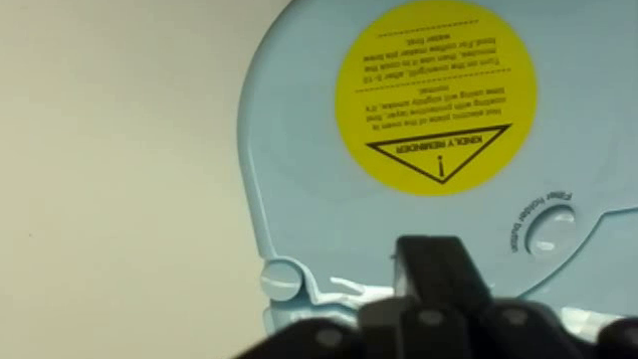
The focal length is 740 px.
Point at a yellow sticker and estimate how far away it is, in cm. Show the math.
Position in the image: (435, 85)
Edges: (336, 96), (536, 96)
Size in the image = 536 - 336 = 200 px
Physical size: about 6.4 cm
Distance from the camera = focal length * physical size / size in the image = 740 * 6.4 / 200 = 23.7 cm
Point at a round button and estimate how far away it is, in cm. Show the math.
Position in the image: (552, 231)
Edges: (527, 233), (576, 229)
Size in the image = sqrt((576 - 527)^2 + (233 - 229)^2) = 49 px
Physical size: about 1.6 cm
Distance from the camera = focal length * physical size / size in the image = 740 * 1.6 / 49 = 24.2 cm
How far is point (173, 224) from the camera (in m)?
0.486
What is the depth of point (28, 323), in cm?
51.5
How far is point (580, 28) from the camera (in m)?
0.229
